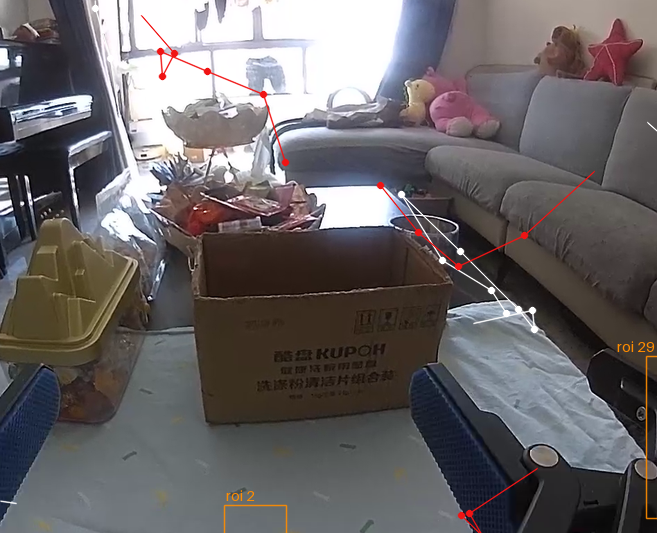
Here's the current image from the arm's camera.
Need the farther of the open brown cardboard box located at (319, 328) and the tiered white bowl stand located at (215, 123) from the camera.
tiered white bowl stand
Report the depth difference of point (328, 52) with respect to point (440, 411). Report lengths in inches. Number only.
150.6
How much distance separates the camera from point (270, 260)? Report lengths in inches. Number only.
19.2
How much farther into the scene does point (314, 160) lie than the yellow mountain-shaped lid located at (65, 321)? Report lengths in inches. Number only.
67.3
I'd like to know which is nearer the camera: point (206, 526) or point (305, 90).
point (206, 526)
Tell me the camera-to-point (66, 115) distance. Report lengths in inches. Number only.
72.2
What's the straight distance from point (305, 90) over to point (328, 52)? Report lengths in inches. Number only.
18.7
